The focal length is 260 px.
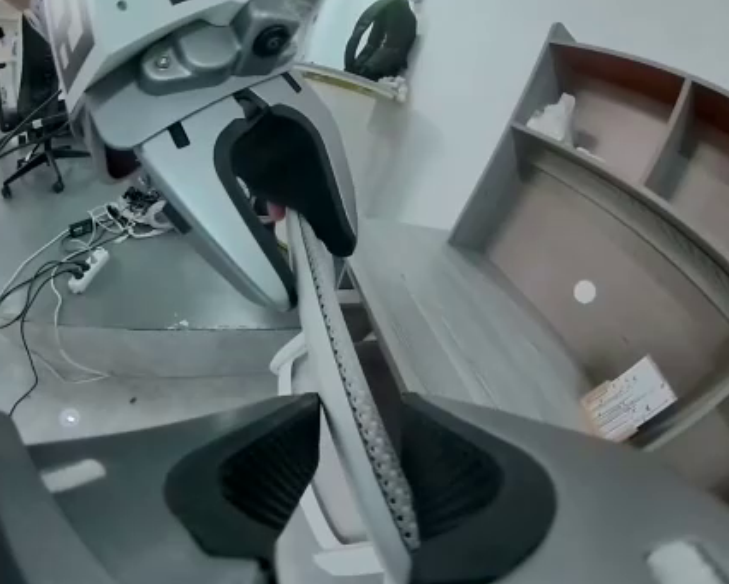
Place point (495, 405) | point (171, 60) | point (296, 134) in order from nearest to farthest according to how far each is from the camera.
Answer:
1. point (171, 60)
2. point (296, 134)
3. point (495, 405)

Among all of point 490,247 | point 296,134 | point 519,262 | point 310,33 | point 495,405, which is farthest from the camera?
point 310,33

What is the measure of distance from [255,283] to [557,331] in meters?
0.647

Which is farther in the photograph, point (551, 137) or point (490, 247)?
point (490, 247)

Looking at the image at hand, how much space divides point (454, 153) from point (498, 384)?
0.741 m

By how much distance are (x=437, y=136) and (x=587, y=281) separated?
703mm

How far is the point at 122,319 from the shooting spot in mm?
598

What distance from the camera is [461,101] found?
2.333 feet

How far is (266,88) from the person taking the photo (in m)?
0.098

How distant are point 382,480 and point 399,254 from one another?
0.480m

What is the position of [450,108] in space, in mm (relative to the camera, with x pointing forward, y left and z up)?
(757, -311, 641)

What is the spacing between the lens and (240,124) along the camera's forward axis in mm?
91

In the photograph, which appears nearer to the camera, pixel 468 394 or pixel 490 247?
pixel 468 394

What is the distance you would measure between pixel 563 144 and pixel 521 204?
0.715ft

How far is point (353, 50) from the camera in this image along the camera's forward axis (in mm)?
948

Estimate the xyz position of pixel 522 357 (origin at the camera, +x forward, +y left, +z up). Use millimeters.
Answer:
(417, -281, -120)

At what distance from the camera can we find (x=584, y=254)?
1.493 ft

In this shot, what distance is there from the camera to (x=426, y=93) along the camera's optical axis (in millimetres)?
850

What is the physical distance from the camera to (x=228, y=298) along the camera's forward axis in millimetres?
817

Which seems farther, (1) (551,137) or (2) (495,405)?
(1) (551,137)

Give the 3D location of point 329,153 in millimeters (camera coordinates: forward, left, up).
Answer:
(128, 19, 75)

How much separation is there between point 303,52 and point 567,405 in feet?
17.050

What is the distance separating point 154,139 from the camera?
0.224ft
